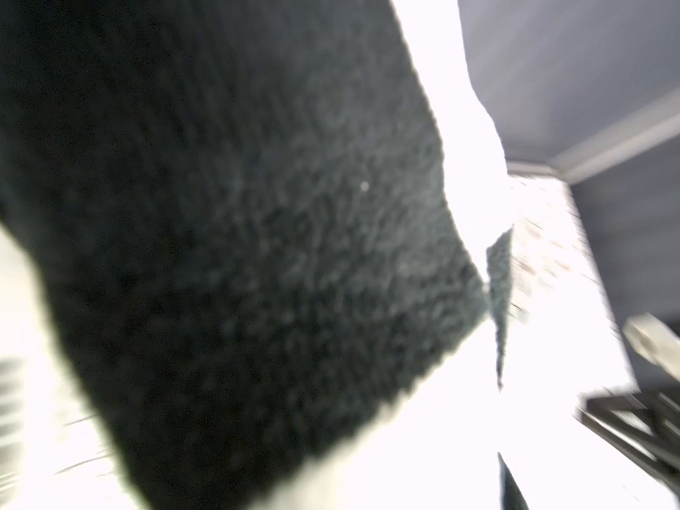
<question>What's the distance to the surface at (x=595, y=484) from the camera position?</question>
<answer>Somewhere near 0.401m.</answer>
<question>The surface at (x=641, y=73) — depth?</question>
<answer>Around 0.380m.</answer>
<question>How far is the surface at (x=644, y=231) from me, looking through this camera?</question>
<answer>Estimated at 0.520m.</answer>
